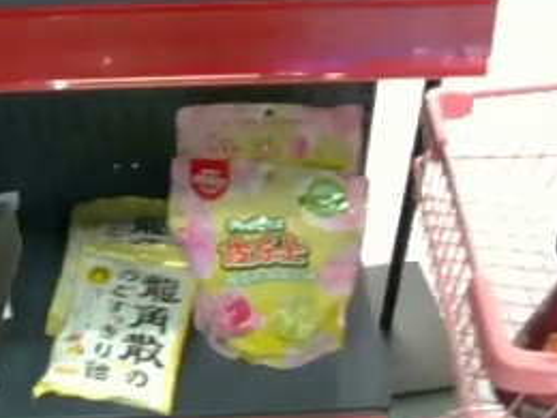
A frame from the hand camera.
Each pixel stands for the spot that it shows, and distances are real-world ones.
[INFO] distance the point at (191,209) to the point at (155,326): 0.145 m
[INFO] the point at (155,326) distance from lens: 0.681 m
[INFO] depth to the point at (279,221): 0.600 m
[INFO] sensor-to-point at (555,316) distance: 0.490 m
